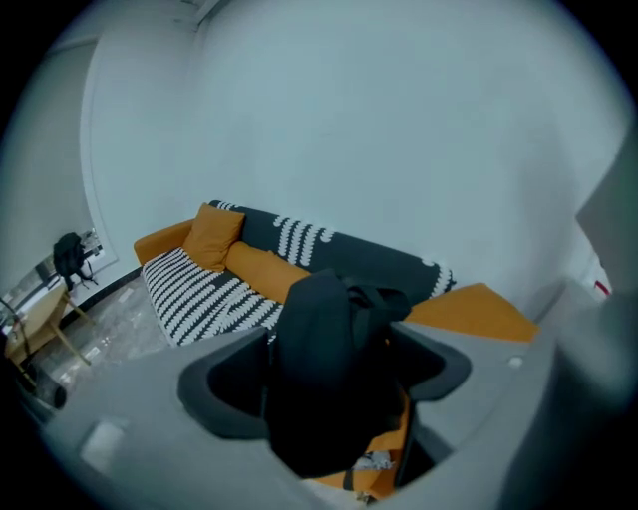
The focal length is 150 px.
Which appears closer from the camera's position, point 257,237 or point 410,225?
point 410,225

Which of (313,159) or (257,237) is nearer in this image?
(313,159)

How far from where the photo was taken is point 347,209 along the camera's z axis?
57.1cm

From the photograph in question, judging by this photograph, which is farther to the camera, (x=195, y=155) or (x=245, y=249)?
(x=195, y=155)

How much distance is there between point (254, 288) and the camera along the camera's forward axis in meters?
0.657

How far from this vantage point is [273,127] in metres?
0.559

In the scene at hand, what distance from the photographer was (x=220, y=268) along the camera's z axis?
73.8 centimetres

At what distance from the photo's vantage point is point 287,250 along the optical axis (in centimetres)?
68.3

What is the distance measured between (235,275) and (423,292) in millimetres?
852

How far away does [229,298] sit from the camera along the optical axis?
1.933 ft

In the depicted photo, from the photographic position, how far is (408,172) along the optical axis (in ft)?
1.370

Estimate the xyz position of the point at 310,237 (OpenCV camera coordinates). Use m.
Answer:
(-0.053, -0.073, 0.634)

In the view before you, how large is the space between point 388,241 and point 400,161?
0.932 ft

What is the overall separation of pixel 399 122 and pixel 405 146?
0.087 metres

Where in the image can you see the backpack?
[328,328]

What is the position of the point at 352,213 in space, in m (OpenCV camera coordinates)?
(0.114, -0.160, 0.568)

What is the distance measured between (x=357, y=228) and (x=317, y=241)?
170 mm

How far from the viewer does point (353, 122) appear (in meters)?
0.422
